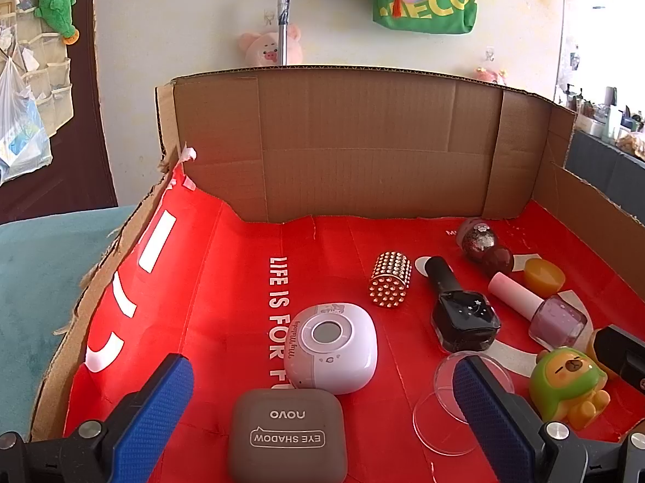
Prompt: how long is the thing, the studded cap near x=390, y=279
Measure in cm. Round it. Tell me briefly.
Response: 4 cm end to end.

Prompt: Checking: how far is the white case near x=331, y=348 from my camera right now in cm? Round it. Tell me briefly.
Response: 15 cm.

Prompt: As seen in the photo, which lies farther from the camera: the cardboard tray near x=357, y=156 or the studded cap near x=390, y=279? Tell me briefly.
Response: The cardboard tray is more distant.

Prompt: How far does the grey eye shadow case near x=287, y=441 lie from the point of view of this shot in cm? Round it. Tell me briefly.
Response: That's 12 cm.

